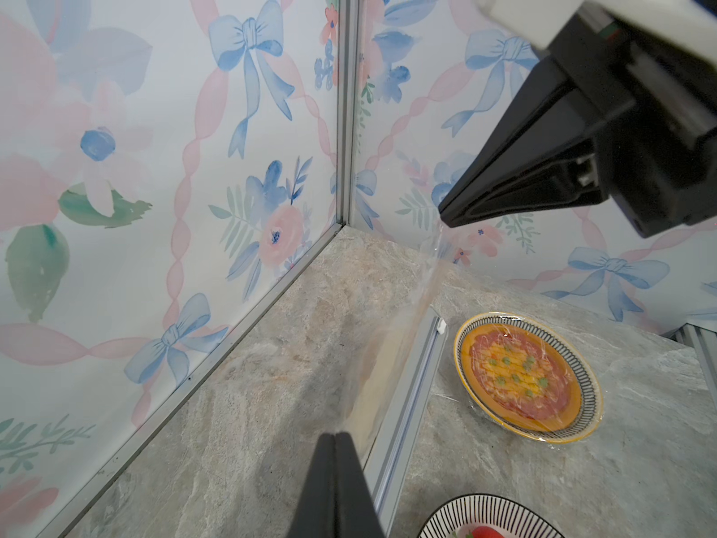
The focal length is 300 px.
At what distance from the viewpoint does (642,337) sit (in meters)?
0.590

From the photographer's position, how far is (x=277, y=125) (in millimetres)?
505

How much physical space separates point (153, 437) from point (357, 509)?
0.475 meters

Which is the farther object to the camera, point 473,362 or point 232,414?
point 473,362

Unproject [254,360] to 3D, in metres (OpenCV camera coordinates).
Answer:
(-0.176, 0.144, 0.489)

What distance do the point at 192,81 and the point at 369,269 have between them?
0.444 metres

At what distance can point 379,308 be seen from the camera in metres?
0.593

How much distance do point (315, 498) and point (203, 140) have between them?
0.427 meters

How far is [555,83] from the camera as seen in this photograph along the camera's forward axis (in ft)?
0.461

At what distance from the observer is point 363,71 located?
0.625 meters

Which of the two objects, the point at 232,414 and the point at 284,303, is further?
the point at 284,303

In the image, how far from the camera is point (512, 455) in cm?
42.3

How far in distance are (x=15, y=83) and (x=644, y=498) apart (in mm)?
768

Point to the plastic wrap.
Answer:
[395, 336]

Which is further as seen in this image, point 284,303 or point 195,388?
point 284,303

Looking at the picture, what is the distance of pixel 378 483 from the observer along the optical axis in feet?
1.131

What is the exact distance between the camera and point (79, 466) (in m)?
0.346

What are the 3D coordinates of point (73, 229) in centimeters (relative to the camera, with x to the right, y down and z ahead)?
(-28.3, -3.6, 27.6)
